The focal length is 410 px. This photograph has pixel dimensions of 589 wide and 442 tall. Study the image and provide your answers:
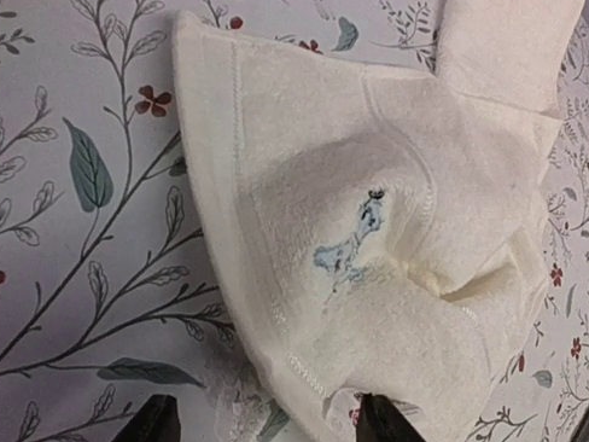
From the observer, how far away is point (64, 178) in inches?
4.81

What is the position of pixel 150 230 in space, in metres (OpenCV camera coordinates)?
(-0.049, 0.003, 0.133)

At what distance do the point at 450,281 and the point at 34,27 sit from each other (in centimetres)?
20.0

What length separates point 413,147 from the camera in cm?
16.7

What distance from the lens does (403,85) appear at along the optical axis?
20.5 cm

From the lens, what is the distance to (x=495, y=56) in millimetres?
256

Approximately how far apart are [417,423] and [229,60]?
6.94 inches

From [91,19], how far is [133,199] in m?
0.08

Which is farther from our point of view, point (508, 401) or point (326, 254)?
point (508, 401)

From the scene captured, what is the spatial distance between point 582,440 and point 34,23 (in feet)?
1.45

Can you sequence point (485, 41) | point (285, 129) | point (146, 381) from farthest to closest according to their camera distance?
point (485, 41) → point (285, 129) → point (146, 381)

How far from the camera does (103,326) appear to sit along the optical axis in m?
0.12

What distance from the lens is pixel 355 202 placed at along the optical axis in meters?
0.14

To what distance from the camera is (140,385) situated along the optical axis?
0.12 metres

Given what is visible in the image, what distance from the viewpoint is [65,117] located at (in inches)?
4.96

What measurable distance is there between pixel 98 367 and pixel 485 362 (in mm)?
178

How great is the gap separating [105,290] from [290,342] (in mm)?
66

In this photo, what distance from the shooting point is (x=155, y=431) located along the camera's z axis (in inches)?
3.10

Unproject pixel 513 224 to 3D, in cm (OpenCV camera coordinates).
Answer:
(10.0, 0.2, 17.1)

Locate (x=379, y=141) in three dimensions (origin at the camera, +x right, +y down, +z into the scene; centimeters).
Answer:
(3.6, -3.3, 16.9)

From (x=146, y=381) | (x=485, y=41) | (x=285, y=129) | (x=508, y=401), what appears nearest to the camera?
(x=146, y=381)

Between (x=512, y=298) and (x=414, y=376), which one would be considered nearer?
(x=414, y=376)

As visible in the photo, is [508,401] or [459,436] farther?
[508,401]
